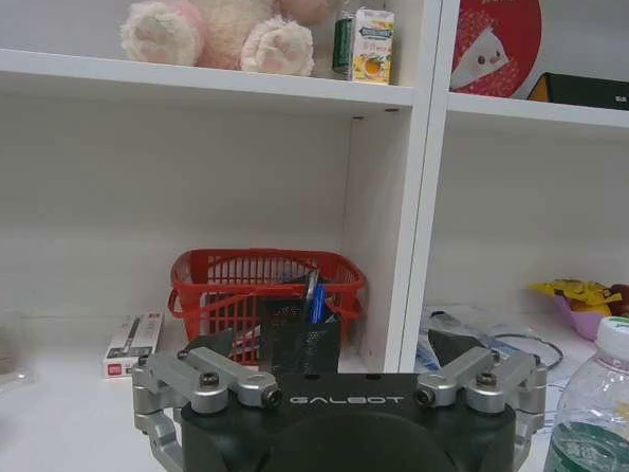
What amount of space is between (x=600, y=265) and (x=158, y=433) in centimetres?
88.5

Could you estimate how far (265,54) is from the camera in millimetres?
412

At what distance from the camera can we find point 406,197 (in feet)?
1.46

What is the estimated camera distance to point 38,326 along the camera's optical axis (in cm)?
60.2

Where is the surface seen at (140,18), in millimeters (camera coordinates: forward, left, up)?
(380, 160, 200)

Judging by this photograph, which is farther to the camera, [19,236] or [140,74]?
[19,236]

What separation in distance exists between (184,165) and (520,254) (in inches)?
23.93

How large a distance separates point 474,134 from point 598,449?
532 mm

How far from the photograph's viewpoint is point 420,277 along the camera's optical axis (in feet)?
1.54

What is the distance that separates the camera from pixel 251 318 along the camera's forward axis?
508 mm

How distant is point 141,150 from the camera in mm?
611

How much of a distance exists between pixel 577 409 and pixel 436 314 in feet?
1.26

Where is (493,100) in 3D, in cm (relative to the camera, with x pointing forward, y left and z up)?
(44.1, -19.0, 14.4)

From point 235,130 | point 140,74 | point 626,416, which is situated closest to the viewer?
point 626,416

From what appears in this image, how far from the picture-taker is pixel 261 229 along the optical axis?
667 mm

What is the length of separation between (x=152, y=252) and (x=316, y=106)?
34.8cm

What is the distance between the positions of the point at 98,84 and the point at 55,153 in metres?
0.25

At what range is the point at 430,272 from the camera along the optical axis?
74.0cm

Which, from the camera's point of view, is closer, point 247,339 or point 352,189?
point 247,339

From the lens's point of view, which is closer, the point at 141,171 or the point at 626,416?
the point at 626,416

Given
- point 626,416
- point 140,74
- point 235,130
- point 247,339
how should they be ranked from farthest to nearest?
point 235,130 > point 247,339 > point 140,74 > point 626,416

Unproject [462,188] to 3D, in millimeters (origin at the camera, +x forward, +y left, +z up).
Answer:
(715, -255, 81)

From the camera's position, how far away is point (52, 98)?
0.57 metres
